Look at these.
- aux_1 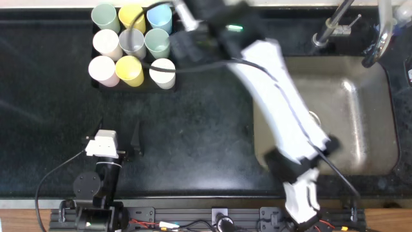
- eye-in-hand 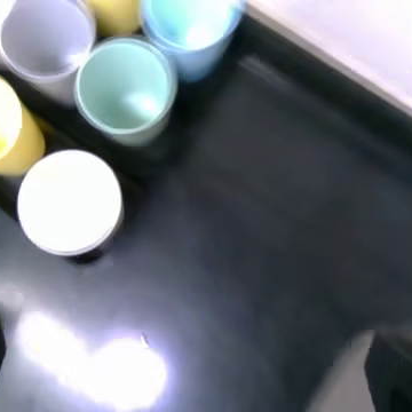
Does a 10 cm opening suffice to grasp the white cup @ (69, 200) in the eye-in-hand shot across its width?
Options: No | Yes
Yes
